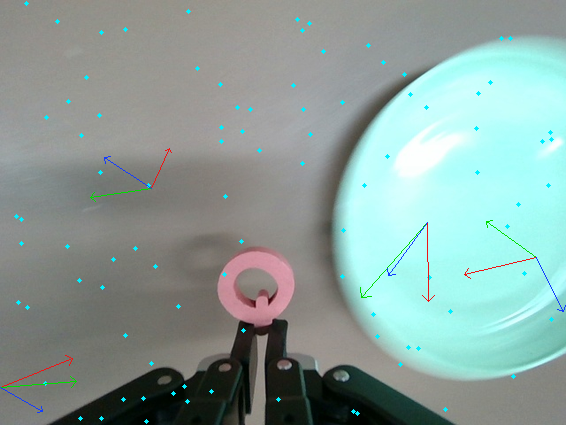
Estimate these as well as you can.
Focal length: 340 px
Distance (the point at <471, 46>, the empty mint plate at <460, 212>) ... 103 mm
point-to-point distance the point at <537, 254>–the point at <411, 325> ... 97 mm
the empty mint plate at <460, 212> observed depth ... 217 mm
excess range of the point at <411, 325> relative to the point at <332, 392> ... 116 mm
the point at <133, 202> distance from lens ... 203 mm
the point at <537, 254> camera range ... 225 mm
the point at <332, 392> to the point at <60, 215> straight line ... 183 mm
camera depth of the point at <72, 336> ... 210 mm
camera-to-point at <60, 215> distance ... 199 mm
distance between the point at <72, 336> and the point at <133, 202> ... 93 mm
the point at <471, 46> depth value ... 210 mm
